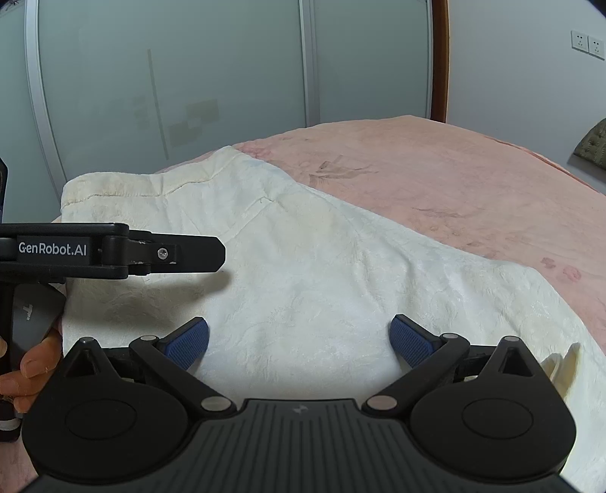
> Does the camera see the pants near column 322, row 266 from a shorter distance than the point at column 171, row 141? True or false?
true
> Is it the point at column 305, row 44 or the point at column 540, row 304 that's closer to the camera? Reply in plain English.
The point at column 540, row 304 is the nearer one.
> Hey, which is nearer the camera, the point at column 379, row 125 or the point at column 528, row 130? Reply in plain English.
the point at column 379, row 125
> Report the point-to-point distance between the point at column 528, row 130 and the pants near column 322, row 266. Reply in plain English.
About 54.3 in.
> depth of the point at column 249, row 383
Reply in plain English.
I'd say 4.8 in.
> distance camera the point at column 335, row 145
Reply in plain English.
15.2 in, roughly.
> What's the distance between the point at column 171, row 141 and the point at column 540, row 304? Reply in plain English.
32.0 in
